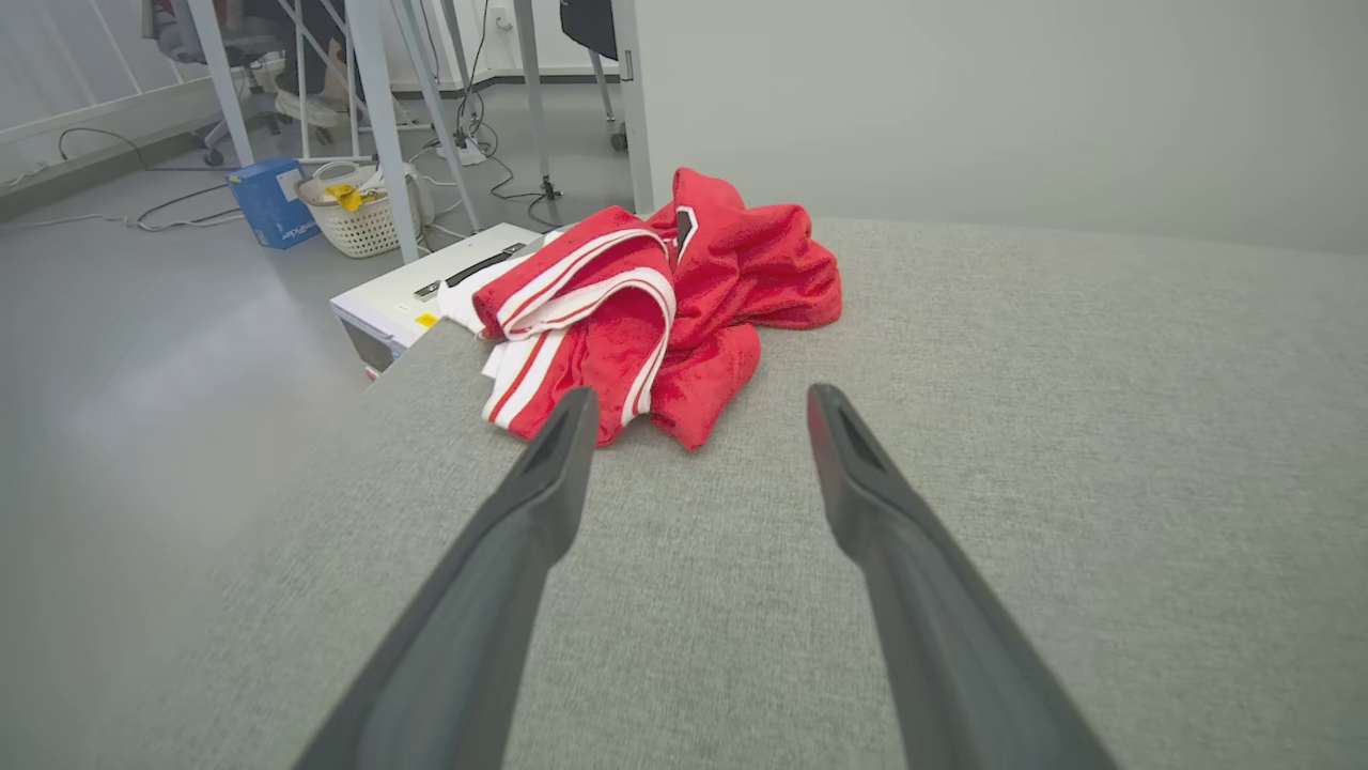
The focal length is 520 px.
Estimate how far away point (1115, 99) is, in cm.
48.4
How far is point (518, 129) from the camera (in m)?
1.922
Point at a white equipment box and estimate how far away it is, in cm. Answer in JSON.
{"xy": [387, 311], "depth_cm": 67.9}
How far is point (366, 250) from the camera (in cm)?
113.5
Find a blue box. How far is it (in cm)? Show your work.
Pixel: (278, 215)
Opposite edges: (259, 163), (291, 246)
Apparent size = sqrt((291 - 259)^2 + (246 - 163)^2) = 89 px
Real size ≈ 18.9 cm
Depth = focal length * real size / apparent size = 520 * 18.9 / 89 = 110.4 cm
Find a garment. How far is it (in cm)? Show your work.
Pixel: (624, 313)
Opposite edges: (484, 408), (818, 245)
Apparent size = sqrt((818 - 484)^2 + (408 - 245)^2) = 372 px
Real size ≈ 19.4 cm
Depth = focal length * real size / apparent size = 520 * 19.4 / 372 = 27.1 cm
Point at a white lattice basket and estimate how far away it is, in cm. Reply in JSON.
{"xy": [358, 231], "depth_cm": 109.8}
